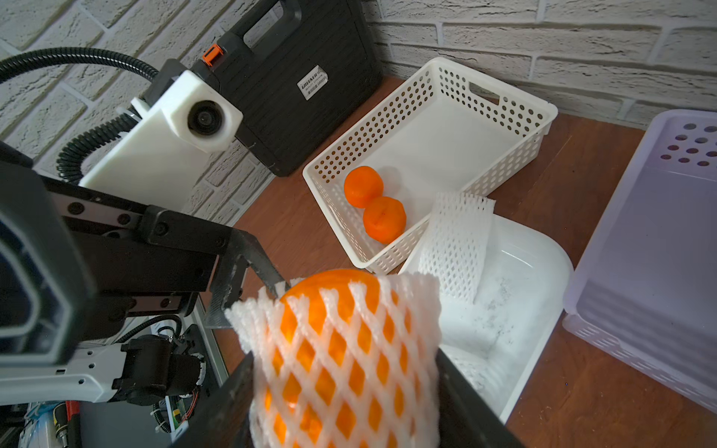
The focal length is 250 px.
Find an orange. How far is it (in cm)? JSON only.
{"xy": [362, 184], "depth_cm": 46.0}
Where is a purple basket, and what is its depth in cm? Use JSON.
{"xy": [641, 294], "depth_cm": 27.7}
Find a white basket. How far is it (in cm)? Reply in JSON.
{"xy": [439, 140], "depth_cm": 48.8}
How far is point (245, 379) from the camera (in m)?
0.081
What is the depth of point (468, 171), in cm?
43.3
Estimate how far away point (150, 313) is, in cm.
16.0
